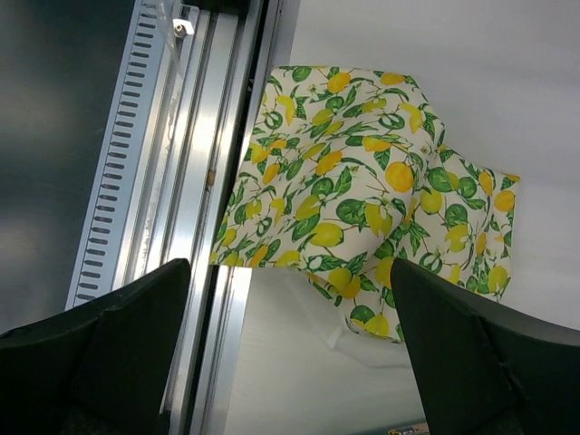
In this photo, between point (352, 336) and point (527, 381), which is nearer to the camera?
point (527, 381)

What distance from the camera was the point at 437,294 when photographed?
0.10m

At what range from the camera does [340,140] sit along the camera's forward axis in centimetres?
26.6

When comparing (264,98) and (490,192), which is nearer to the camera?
(490,192)

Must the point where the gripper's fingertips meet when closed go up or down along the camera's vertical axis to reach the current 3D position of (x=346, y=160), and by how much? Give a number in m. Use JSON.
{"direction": "up", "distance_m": 0.061}

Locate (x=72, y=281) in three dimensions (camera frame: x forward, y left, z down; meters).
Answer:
(0.342, 0.215, 0.058)

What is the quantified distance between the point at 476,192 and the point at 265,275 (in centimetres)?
20.7

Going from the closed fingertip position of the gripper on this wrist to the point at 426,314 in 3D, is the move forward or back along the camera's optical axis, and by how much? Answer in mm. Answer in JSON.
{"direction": "back", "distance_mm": 37}

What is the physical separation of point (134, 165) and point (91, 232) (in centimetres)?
7.8

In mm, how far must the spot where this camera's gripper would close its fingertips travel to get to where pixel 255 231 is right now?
145

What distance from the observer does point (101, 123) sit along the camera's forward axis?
35.9cm

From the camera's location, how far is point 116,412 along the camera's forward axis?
3.46 inches

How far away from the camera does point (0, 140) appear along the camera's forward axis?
1.158ft

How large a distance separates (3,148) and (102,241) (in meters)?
0.14

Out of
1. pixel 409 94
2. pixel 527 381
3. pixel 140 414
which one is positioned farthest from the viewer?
pixel 409 94

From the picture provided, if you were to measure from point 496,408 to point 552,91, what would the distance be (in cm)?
42.9

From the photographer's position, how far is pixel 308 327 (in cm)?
34.9

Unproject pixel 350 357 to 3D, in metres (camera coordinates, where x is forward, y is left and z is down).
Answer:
(0.347, -0.056, 0.134)

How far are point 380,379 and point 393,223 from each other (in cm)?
19.4

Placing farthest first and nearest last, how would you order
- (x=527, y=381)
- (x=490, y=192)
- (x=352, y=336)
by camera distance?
(x=352, y=336)
(x=490, y=192)
(x=527, y=381)

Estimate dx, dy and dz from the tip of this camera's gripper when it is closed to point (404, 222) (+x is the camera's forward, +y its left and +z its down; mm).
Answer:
(135, -91, -19)

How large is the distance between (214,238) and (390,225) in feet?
0.62

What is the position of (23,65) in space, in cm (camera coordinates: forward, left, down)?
(36.1, 27.8, -16.0)

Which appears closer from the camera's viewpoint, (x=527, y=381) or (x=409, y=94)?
(x=527, y=381)

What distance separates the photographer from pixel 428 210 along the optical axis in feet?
0.97

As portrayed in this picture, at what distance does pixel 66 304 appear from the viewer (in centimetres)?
33.9

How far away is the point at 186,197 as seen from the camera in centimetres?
35.5
